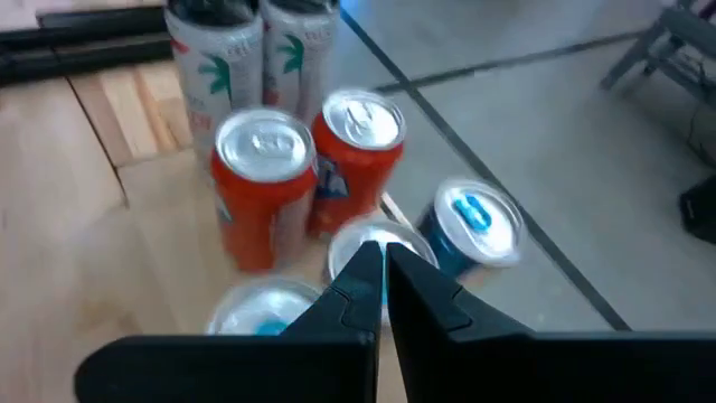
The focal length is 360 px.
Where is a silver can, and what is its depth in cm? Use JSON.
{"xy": [215, 27], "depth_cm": 20.8}
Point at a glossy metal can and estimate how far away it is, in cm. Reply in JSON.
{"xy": [471, 227], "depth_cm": 18.9}
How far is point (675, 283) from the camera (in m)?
1.540
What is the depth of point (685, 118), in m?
2.336
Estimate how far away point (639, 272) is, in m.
1.531
